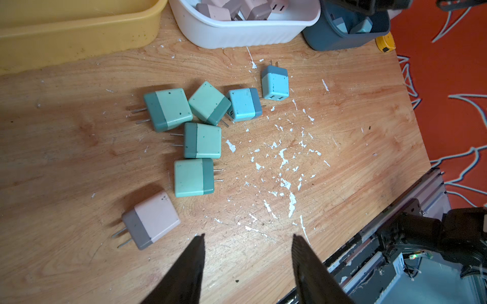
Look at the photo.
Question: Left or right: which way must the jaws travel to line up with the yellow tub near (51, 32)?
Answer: left

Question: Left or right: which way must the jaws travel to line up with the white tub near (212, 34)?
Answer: left

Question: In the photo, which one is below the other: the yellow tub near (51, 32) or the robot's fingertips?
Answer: The robot's fingertips.

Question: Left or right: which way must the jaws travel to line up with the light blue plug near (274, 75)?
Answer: right

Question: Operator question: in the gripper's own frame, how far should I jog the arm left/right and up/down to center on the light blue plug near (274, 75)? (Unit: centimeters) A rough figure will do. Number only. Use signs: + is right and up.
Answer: (5, 6)

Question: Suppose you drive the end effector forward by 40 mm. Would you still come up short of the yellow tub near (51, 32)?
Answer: Yes.

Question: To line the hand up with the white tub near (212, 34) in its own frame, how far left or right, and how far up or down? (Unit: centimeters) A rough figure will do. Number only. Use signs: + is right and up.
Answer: (-4, 11)

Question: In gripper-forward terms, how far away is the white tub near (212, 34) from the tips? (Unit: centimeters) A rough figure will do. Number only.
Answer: 19

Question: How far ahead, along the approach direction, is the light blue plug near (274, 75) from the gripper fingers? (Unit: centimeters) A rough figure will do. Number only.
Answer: 23

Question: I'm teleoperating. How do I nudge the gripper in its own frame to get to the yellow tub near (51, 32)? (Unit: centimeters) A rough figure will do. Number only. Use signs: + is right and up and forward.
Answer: (-16, 10, 10)

